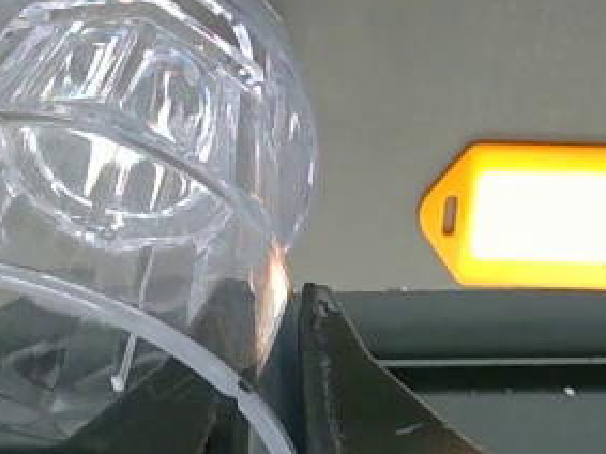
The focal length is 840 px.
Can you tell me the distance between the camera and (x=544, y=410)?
30.5cm

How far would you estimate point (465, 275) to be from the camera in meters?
0.281

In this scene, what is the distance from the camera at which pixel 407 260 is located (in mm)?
283

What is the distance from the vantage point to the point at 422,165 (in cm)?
26.8

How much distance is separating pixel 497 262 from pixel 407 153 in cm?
4.8

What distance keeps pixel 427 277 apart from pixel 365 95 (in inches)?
2.65

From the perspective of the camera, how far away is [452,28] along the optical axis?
249 mm

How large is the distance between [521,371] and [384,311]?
0.056 meters

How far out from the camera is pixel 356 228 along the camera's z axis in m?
0.278

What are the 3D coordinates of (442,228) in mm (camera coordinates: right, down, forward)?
(45, 0, 275)

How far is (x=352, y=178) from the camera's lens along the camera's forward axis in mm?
270

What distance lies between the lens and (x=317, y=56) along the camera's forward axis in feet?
0.830

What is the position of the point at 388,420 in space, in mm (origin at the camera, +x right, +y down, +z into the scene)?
(9, 20, 88)

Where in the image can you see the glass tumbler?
(108, 198)
